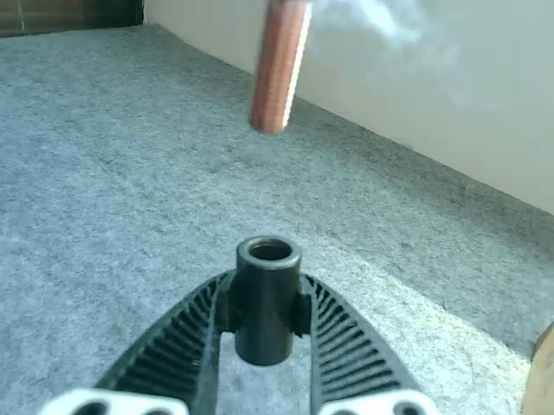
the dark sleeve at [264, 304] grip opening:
0.8 in
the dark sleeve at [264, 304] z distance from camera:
4.1 in
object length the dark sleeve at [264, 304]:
1.5 in
